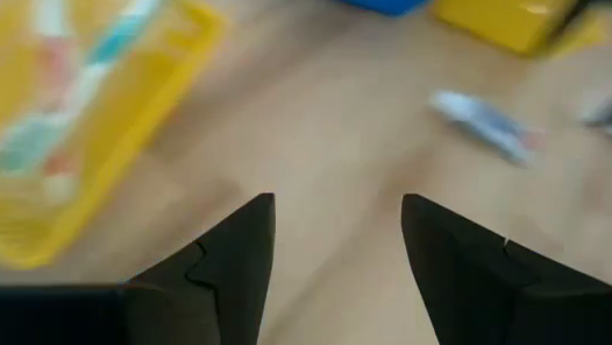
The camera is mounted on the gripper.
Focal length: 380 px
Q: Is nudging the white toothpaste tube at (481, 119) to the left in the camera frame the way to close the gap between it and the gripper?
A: Yes.
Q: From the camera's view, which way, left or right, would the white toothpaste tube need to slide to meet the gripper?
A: Left.
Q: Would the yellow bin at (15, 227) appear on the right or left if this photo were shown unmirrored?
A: Left.
